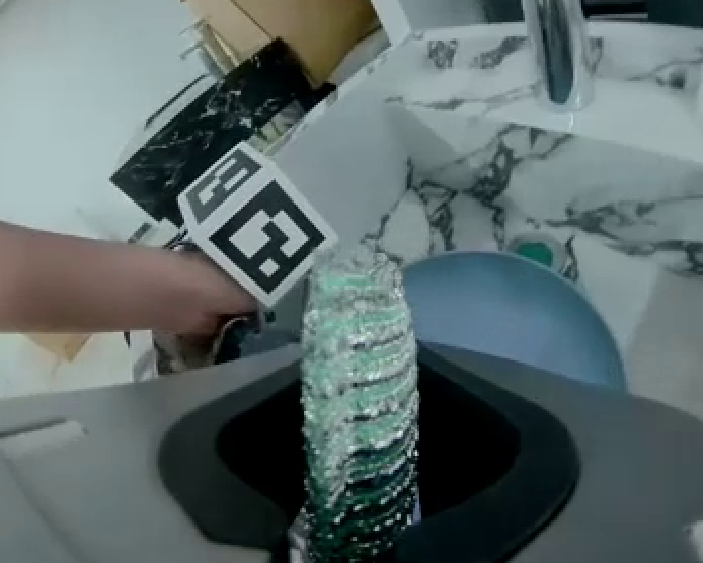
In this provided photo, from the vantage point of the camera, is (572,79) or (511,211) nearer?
(572,79)

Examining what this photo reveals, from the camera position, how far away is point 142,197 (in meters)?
0.59

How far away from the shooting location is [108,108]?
149.5cm

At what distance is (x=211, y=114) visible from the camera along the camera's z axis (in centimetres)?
56.6

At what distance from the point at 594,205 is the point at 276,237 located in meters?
0.25

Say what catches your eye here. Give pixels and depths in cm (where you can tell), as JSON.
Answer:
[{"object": "scrubber", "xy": [359, 395]}, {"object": "plate", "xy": [525, 318], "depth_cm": 24.6}]

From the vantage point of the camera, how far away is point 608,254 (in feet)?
0.76

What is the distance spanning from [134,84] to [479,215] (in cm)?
229.1

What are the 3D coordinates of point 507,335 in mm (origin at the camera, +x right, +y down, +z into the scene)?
(131, 51, 250)

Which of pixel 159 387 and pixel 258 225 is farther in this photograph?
pixel 258 225

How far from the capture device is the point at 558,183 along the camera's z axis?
0.713 feet

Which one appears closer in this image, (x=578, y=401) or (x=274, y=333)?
(x=578, y=401)

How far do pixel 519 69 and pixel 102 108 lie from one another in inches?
93.16

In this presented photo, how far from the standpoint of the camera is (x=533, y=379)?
79 mm

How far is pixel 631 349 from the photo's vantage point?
0.19 meters

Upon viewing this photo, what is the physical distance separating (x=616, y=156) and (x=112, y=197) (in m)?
2.53

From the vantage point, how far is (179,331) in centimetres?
21.4

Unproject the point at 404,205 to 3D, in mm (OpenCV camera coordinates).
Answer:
(71, -100, 394)
